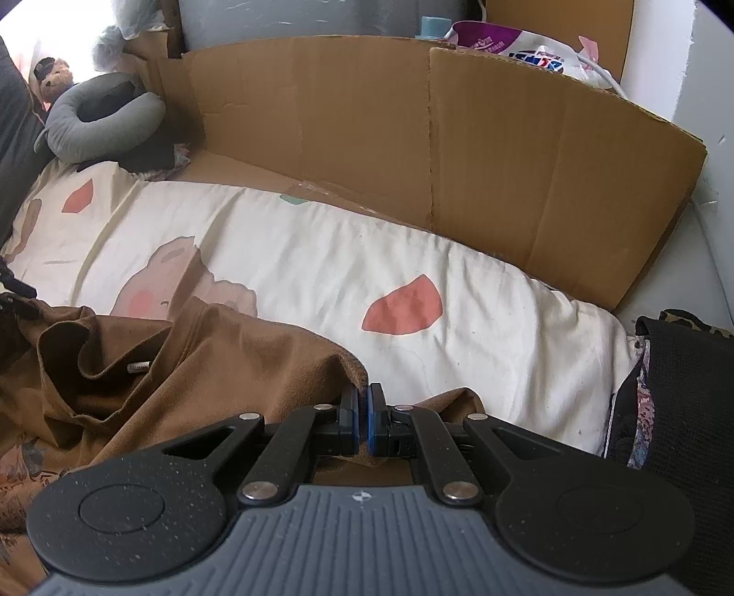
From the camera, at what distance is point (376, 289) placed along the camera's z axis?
1.038 feet

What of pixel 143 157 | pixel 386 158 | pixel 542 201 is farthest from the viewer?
pixel 143 157

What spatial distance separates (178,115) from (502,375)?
29.39 inches

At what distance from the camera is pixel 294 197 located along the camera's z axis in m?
0.417

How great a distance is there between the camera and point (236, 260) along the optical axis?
0.349 metres

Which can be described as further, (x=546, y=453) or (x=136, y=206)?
(x=136, y=206)

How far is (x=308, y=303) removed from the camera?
310mm

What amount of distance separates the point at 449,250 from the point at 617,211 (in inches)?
6.83

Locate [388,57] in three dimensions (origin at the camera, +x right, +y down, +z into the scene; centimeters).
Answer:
(2.2, -24.9, 27.2)

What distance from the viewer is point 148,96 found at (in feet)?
1.578

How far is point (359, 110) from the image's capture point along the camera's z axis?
338 mm

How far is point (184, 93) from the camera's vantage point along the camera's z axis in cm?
50.6

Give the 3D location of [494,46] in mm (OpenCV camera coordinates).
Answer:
(129, -266, 252)

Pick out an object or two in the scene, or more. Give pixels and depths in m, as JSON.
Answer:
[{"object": "grey pillow", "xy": [102, 124], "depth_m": 0.430}]

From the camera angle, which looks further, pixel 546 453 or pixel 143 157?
pixel 143 157

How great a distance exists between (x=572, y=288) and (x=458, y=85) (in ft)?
0.737

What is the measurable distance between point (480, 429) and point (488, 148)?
260 mm

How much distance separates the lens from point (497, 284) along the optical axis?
0.304 meters
